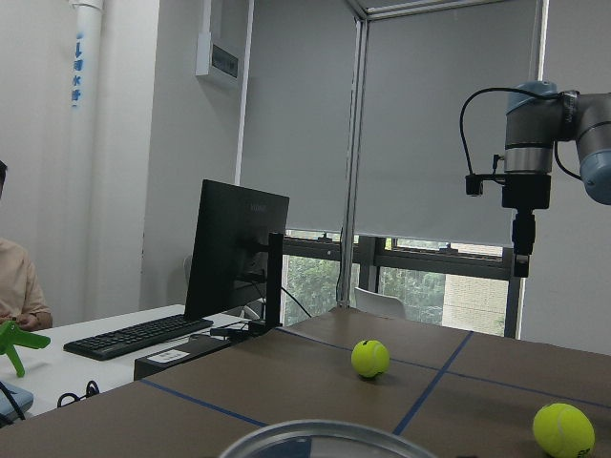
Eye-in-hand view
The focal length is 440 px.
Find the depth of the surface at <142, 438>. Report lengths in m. 0.53 metres
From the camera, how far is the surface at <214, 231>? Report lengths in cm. 102 centimetres
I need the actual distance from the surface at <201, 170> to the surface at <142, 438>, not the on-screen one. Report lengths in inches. 88 inches
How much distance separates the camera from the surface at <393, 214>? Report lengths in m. 2.59 metres
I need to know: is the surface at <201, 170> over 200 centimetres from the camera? yes
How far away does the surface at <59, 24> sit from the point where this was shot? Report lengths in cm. 244 centimetres
